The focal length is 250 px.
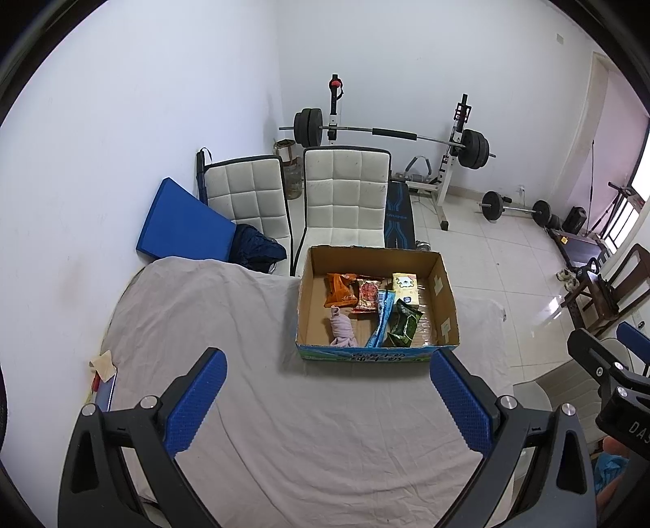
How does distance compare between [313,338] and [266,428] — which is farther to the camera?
[313,338]

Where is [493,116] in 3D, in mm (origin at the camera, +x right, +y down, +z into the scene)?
(1424, -1349, 1432)

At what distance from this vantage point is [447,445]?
38.9cm

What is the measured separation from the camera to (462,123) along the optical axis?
1371 millimetres

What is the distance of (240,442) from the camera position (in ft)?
1.308

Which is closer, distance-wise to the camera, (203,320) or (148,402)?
(148,402)

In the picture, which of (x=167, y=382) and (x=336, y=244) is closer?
(x=167, y=382)

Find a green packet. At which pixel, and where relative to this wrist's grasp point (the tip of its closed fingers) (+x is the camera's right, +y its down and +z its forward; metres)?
[403, 328], offset (0.167, 0.081, 0.381)

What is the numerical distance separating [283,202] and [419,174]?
1.492 m

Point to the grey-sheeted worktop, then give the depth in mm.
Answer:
(211, 325), 572 mm

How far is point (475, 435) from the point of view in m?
0.063

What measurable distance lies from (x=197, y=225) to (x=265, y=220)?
0.352m

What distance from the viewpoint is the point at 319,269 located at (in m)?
0.660

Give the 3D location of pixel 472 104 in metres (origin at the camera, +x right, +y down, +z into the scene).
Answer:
(1.196, -1.400, 1.418)

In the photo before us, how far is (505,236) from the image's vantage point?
6.003 ft

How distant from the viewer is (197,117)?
82.2 centimetres

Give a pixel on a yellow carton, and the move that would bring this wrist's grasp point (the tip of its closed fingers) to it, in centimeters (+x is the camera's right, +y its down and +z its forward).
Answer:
(405, 288), offset (19.1, -0.2, 44.7)

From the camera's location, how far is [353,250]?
23.69 inches

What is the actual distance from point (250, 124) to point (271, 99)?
410 mm

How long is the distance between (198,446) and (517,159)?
2849 millimetres

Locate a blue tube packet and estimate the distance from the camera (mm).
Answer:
[382, 321], 540 mm

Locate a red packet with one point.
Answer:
(369, 296)

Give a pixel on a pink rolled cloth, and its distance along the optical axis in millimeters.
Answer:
(342, 328), 532 millimeters
